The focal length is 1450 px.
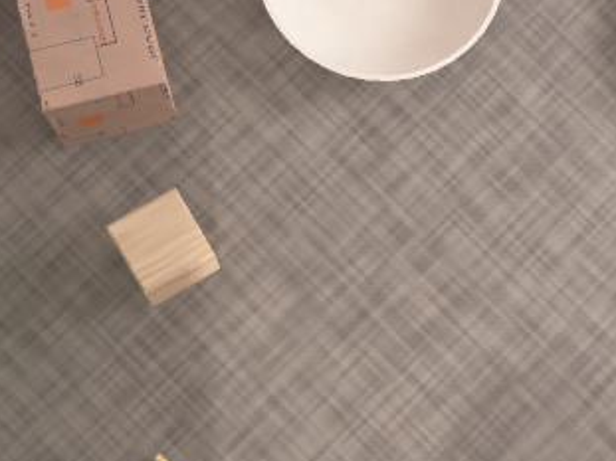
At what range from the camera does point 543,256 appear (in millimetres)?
844

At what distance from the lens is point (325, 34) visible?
0.865 metres

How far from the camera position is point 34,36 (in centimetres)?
80.1

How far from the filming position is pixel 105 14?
2.637 ft
